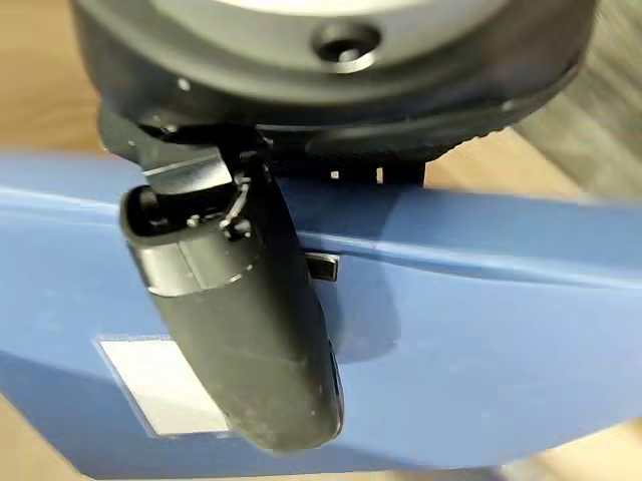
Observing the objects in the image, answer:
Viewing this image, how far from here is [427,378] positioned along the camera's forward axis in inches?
4.92

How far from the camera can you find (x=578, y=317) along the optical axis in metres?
0.098

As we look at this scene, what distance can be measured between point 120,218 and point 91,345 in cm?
9.9

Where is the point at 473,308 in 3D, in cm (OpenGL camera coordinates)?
(5.1, -1.8, -10.0)

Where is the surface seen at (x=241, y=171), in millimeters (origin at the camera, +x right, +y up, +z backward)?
(-16, 17, -63)

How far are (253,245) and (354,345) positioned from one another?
0.068 metres

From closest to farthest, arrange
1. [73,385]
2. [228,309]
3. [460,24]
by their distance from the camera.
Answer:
[460,24], [228,309], [73,385]

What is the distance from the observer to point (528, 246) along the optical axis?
3.88 inches

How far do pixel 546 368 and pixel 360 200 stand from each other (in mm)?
93

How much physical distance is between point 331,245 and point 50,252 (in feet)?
0.325

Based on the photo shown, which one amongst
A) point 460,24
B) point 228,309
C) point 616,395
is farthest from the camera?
point 616,395

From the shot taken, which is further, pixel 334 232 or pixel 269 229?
pixel 334 232

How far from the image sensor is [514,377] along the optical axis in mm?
119

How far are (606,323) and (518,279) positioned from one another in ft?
0.114

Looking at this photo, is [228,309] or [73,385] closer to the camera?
[228,309]

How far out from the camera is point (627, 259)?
96 mm

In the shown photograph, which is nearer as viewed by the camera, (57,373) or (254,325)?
(254,325)

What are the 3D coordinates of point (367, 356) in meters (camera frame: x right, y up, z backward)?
(0.019, -0.040, -0.117)

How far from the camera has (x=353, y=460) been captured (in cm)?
18.4

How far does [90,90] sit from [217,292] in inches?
14.12

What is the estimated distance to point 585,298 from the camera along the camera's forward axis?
95 millimetres

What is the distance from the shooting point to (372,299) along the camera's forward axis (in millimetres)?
101

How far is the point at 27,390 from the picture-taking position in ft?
0.517
